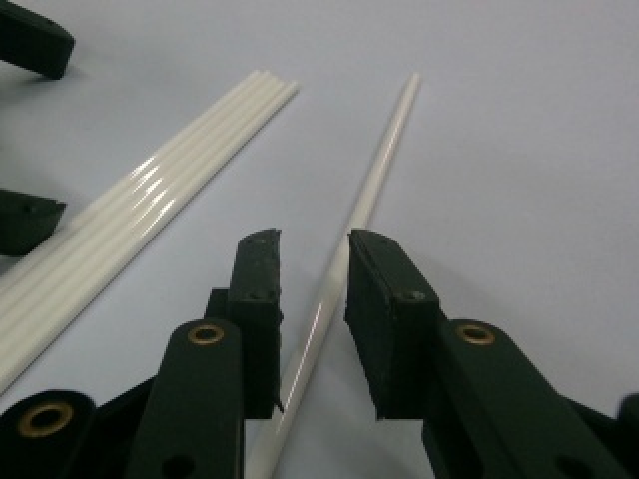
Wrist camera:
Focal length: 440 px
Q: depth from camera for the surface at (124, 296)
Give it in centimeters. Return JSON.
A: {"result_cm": 12.9}
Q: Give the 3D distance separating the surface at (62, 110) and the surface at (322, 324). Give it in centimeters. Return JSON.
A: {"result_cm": 14.7}
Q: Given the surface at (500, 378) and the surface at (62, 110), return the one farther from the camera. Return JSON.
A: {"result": "surface at (62, 110)"}
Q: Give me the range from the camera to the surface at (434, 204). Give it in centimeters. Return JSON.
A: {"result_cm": 13.9}
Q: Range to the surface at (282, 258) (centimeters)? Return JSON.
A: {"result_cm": 13.2}
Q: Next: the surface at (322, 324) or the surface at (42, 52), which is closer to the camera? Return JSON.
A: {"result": "surface at (322, 324)"}
